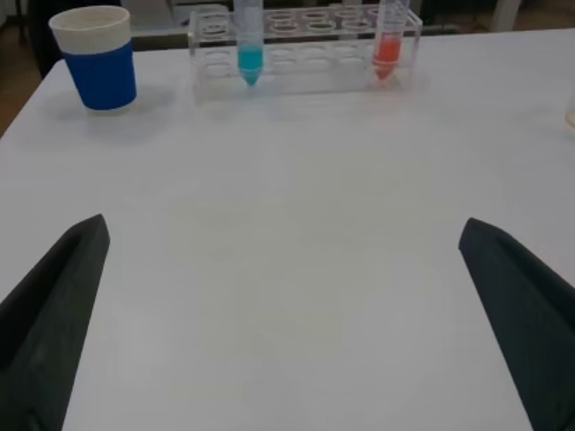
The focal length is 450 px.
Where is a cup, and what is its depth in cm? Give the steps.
Position in the image: (91, 62)
Edges: (66, 61), (132, 55)
Size in the image = sqrt((132 - 66)^2 + (61 - 55)^2) = 66 px
Real size ≈ 6.3 cm
Depth = focal length * real size / size in the image = 450 * 6.3 / 66 = 43.0 cm
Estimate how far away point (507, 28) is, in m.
1.728
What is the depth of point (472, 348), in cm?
26.1
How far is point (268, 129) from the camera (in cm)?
45.0
